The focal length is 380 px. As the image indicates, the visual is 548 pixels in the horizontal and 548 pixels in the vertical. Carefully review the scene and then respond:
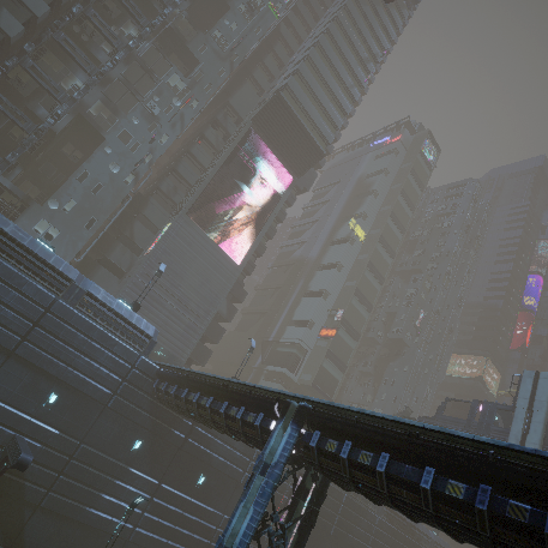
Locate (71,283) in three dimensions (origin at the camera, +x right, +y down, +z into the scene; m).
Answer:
(-11.93, 0.60, 21.87)

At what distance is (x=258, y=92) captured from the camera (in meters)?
51.6

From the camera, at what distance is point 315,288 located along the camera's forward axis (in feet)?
216

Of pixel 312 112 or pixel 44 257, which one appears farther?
pixel 312 112

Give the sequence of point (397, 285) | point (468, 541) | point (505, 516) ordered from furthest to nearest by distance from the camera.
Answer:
point (397, 285) → point (468, 541) → point (505, 516)

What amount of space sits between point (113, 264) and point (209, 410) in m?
24.3

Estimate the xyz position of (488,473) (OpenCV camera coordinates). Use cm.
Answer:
(503, 470, 902)

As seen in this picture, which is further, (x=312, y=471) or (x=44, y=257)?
(x=44, y=257)

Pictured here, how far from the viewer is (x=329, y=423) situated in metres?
12.8

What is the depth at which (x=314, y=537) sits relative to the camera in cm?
3191

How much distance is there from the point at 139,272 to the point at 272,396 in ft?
77.1

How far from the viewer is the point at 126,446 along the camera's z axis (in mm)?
22675

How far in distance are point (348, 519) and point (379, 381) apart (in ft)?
138

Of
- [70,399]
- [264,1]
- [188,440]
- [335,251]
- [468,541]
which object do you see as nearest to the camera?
[468,541]

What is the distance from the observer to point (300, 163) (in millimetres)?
48979

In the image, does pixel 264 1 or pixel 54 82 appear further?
pixel 264 1

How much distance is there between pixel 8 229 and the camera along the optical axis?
20.4 metres

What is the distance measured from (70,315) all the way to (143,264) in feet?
48.6

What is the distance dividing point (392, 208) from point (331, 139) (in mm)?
27380

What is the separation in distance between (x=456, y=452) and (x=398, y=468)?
1683mm

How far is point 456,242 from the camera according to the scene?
3232 inches

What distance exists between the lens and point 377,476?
10.8 metres

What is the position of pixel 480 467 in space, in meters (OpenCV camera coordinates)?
(4.92, 4.64, 9.18)
